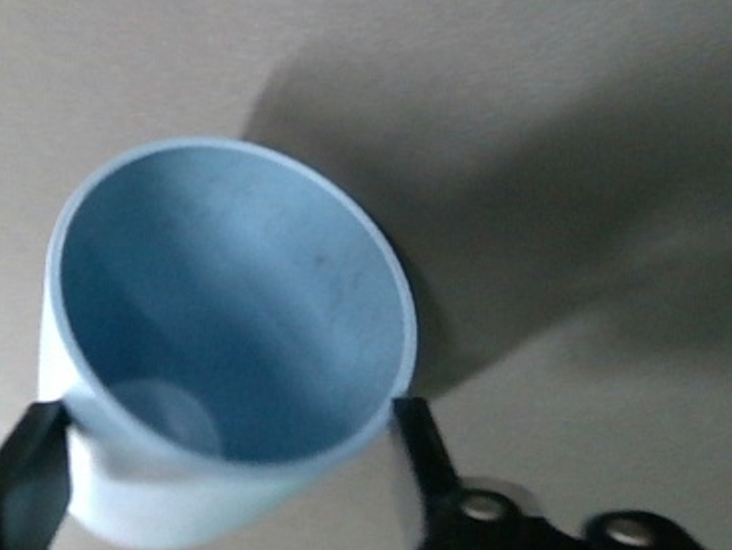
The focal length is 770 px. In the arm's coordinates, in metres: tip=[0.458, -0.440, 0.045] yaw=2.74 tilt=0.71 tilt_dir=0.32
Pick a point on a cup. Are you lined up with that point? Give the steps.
Cup: at (229, 348)
Spot straight below the gripper: (231, 466)
Error right in the picture ~ -0.023 m
Error up in the picture ~ -0.001 m
Picture right, in the arm's axes = (cos(yaw), sin(yaw)) = (cos(2.74), sin(2.74)) = (-0.920, 0.391)
Picture up, in the arm's axes = (-sin(yaw), cos(yaw)) = (-0.391, -0.920)
Move = error right * picture right + error up * picture up = -0.023 * (-0.920, 0.391) + (-0.001) * (-0.391, -0.920) = (0.022, -0.008) m
Goal = tip + move = (0.458, -0.440) + (0.022, -0.008) = (0.480, -0.448) m
Length of the move = sqrt(0.022**2 + (-0.008)**2) = 0.023 m
Lined up (within 0.02 m)? 0.023 >= 0.02, so no
